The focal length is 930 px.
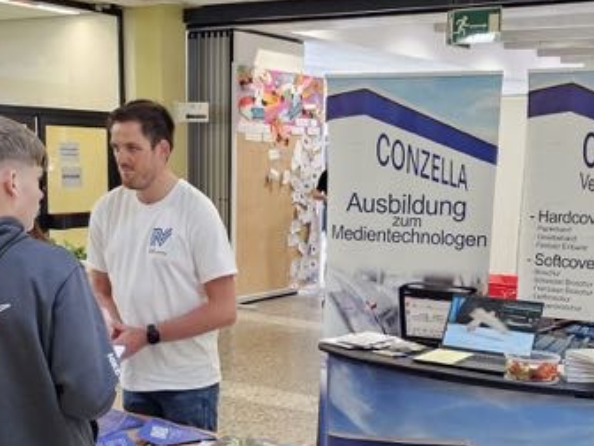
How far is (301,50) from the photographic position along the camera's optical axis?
1054cm

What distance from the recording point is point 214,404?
2.93m

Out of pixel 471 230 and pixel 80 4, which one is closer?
pixel 471 230

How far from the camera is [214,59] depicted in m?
9.40

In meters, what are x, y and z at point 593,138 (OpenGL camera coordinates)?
(1.05, 0.29, -3.37)

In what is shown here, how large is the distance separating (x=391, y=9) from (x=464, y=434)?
19.0ft

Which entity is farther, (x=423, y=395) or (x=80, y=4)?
(x=80, y=4)

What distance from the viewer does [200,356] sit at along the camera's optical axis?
2.84m

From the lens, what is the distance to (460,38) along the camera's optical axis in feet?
23.3

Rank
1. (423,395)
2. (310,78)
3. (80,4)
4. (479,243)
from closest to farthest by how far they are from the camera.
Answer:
(423,395) < (479,243) < (80,4) < (310,78)

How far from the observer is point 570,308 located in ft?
11.3

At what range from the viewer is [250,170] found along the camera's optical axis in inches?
388

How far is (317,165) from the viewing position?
36.0ft

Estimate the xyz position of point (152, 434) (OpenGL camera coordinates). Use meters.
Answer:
(-0.40, -0.59, -2.54)

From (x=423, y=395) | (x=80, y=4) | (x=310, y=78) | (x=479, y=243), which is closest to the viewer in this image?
(x=423, y=395)

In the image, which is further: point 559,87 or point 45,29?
point 45,29

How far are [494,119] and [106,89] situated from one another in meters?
6.41

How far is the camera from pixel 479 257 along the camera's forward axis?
3.58 meters

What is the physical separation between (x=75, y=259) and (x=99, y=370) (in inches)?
8.6

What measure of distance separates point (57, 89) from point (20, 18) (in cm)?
77

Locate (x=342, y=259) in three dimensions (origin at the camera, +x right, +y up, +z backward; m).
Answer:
(0.18, -0.15, -3.81)

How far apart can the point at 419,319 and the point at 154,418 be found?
4.04 feet

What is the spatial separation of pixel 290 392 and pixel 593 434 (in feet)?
11.5
